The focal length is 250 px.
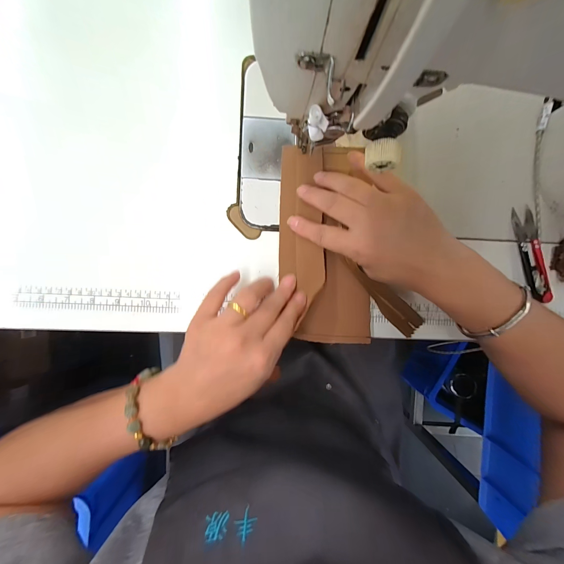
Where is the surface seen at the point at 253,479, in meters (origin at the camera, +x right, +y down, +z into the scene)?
(-0.026, 0.175, 0.224)

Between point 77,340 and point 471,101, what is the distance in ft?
3.446

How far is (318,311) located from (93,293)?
0.236 meters

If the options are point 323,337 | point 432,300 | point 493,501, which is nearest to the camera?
point 432,300

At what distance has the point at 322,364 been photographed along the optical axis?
423mm

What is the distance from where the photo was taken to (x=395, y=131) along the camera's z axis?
0.149 m

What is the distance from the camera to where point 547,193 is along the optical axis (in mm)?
274

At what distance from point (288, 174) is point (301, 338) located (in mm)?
173

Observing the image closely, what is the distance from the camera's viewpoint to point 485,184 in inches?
11.11

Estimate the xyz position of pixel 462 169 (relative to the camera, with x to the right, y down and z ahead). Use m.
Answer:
(0.201, -0.126, 0.283)

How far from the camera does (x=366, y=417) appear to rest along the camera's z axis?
1.314ft

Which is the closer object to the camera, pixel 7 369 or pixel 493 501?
pixel 493 501

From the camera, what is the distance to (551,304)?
27.6 cm

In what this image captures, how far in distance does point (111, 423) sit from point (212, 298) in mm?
166

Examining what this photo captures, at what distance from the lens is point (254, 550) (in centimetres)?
18.0

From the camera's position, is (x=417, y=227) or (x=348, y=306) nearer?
(x=417, y=227)

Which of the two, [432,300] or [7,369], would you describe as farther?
[7,369]

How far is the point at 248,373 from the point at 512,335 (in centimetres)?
24.4

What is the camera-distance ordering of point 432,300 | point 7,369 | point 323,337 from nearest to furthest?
1. point 432,300
2. point 323,337
3. point 7,369

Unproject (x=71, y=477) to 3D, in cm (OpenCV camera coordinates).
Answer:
(-18.7, 17.3, 22.5)

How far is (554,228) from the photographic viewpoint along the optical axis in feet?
0.929

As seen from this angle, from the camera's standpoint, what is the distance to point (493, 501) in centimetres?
51.2

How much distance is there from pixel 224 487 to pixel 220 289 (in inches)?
6.64
